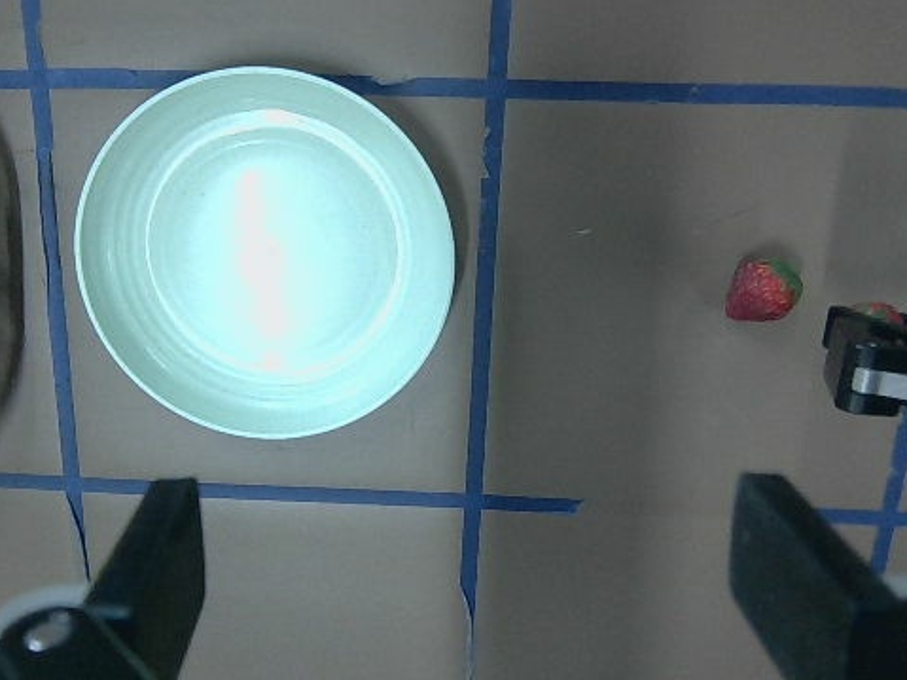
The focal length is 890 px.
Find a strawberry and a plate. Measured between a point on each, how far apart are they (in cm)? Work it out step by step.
Strawberry: at (767, 286), depth ~ 44.4 cm
Plate: at (266, 237), depth ~ 47.2 cm
Difference in the image plane ~ 25.7 cm
Depth difference = 47.2 - 44.4 = 2.8 cm
Straight-line distance = sqrt(difference in the image plane**2 + depth difference**2) = sqrt(25.7**2 + 2.8**2) = 25.9 cm
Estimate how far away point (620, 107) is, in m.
0.451
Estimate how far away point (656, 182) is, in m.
0.461
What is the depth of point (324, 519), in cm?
52.5
